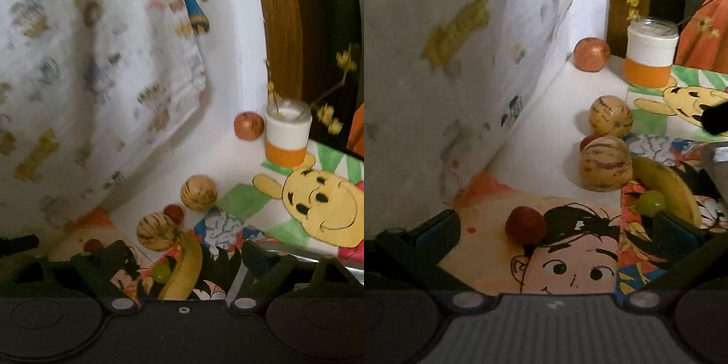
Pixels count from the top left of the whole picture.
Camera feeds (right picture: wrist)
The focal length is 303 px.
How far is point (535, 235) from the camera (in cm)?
22.0
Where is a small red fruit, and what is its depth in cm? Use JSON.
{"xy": [524, 223], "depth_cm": 21.8}
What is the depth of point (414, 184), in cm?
14.5
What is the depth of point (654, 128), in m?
0.383
